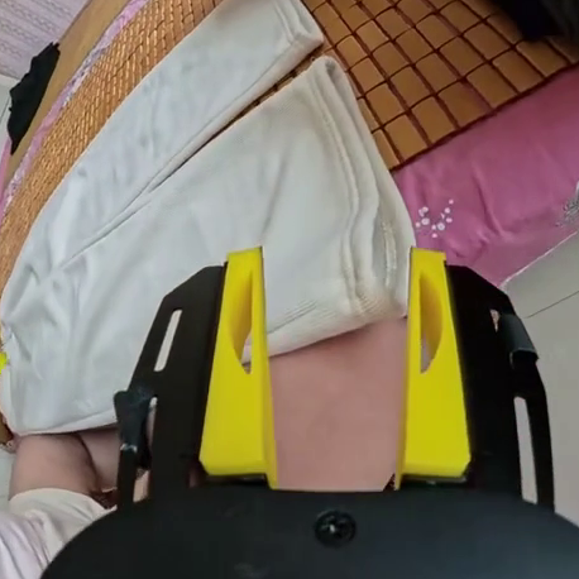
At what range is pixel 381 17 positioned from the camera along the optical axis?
0.884 feet

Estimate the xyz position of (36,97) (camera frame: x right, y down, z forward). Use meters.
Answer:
(-1.219, -0.837, 1.286)

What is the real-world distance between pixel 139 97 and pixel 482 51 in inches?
20.35

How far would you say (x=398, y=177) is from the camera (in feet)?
0.817

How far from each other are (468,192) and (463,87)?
3.27 inches

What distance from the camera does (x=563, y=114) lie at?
18.1 cm

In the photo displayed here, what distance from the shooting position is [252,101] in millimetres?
354

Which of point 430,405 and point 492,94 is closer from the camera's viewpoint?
point 430,405

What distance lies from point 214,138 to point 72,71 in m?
1.095

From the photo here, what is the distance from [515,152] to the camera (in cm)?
20.5

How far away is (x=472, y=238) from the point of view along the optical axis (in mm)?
245

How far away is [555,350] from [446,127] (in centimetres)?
58.7

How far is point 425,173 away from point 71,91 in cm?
118.0

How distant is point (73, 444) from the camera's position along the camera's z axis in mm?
682

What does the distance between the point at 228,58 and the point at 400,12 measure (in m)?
0.219

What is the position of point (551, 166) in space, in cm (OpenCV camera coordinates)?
(18.6, -8.5, 19.9)

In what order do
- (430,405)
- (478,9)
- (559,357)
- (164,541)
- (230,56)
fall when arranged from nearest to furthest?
(164,541), (430,405), (478,9), (230,56), (559,357)

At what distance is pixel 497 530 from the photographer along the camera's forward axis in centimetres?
4.3

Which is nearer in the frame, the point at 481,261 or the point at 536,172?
the point at 536,172

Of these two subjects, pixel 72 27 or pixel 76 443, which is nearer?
pixel 76 443

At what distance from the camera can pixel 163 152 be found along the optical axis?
1.407 feet

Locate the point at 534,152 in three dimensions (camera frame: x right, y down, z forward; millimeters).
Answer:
(171, -95, 199)

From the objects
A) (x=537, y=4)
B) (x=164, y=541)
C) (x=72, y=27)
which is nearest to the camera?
(x=164, y=541)
